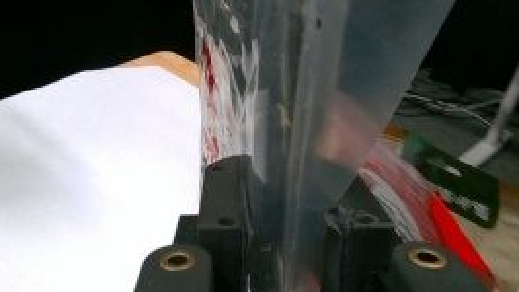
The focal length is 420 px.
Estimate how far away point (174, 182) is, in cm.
50.8
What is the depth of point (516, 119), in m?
1.863
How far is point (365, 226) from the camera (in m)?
0.077
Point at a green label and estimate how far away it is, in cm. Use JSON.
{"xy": [469, 185], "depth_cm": 27.3}
